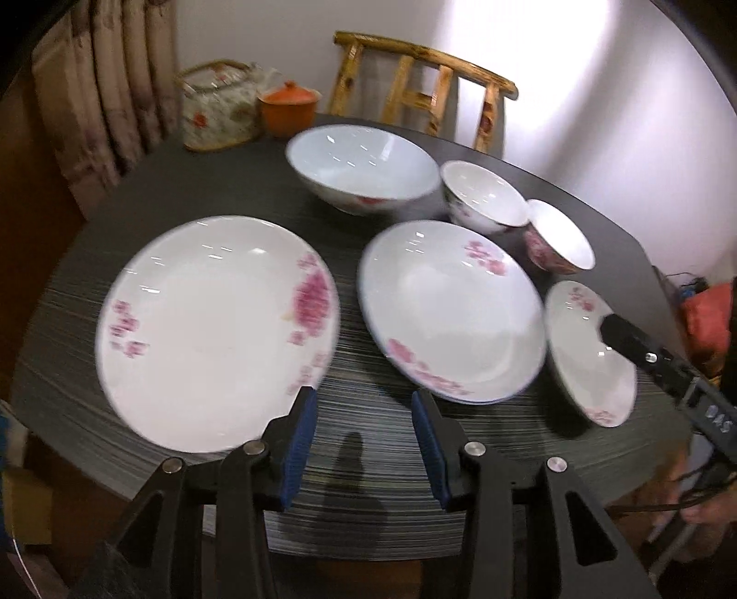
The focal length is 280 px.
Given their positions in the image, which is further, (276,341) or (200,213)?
(200,213)

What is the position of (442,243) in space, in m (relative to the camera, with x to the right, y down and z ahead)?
(0.075, -0.069, 0.256)

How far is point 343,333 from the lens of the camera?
0.217 m

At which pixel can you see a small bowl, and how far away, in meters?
[558,242], 0.303 meters

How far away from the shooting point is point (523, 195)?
40.0 cm

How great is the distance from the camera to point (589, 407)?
0.209 meters

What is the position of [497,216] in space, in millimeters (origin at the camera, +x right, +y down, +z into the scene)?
(159, -118, 295)

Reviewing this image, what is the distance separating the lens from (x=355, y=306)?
232 millimetres

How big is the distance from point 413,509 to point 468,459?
0.130 metres

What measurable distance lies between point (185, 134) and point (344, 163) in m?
0.264

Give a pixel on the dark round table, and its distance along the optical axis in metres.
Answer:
(369, 461), 0.174 metres

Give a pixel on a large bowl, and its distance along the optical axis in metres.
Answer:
(362, 175), 0.296 metres

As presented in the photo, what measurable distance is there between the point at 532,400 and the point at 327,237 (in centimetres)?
24.6

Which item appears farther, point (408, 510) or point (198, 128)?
point (198, 128)

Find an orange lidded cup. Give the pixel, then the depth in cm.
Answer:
(288, 108), 29.6 cm

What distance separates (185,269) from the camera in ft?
0.645

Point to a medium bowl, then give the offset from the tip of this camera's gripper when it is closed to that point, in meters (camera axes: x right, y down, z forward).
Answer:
(484, 196), offset (0.147, -0.181, 0.171)

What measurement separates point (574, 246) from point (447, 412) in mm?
284

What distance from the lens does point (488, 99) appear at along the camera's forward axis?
0.432 meters

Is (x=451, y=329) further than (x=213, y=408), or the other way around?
(x=451, y=329)

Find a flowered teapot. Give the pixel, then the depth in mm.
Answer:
(217, 111), 268 mm

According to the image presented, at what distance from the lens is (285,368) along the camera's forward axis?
184 mm

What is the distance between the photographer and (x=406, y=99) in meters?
0.476
